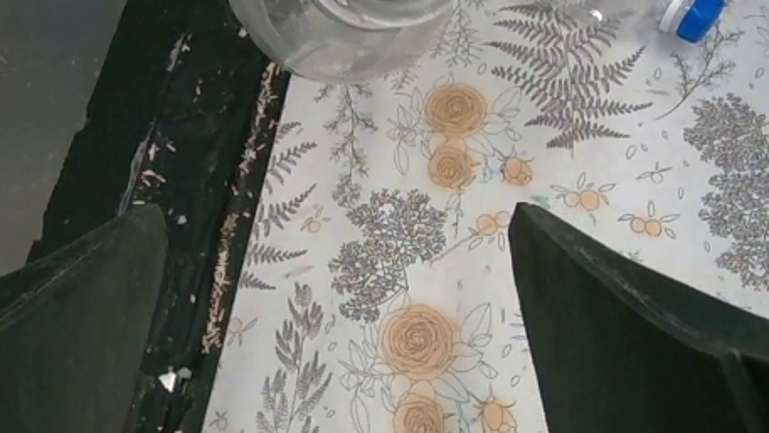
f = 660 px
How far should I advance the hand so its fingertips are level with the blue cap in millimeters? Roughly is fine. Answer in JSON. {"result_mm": 224}
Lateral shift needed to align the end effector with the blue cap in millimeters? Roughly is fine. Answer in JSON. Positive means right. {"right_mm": 213}
